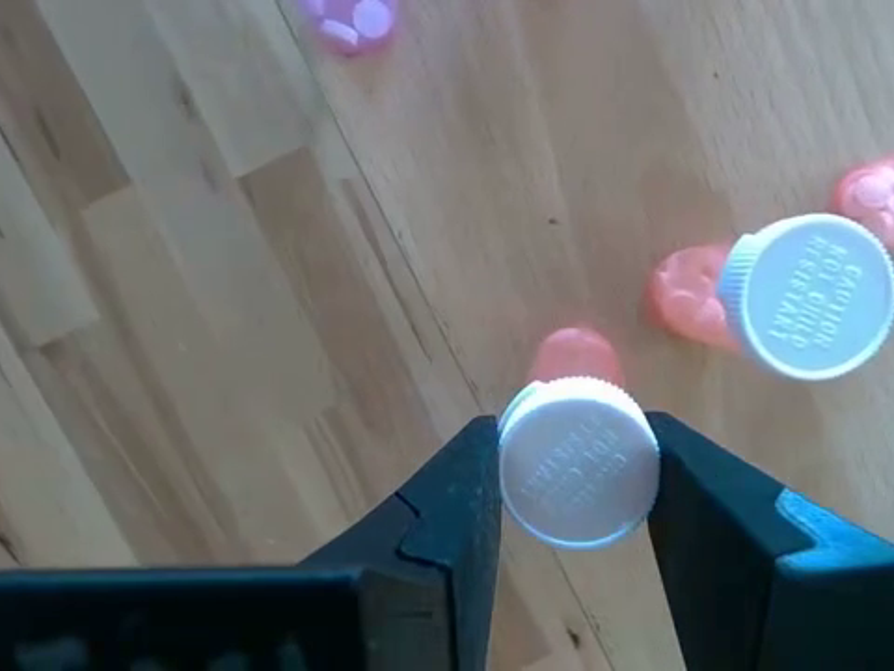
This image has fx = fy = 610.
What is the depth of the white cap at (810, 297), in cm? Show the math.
Physical span ≈ 2.8 cm
Edge pixels: (733, 329), (893, 264)
Span in pixels = √((893 - 733)² + (329 - 264)²) = 173 px
Depth = focal length × physical span / span in pixels = 610 × 2.8 / 173 = 9.9 cm
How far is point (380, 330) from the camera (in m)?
0.303
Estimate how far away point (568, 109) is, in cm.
15.1
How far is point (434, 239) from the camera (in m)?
0.152
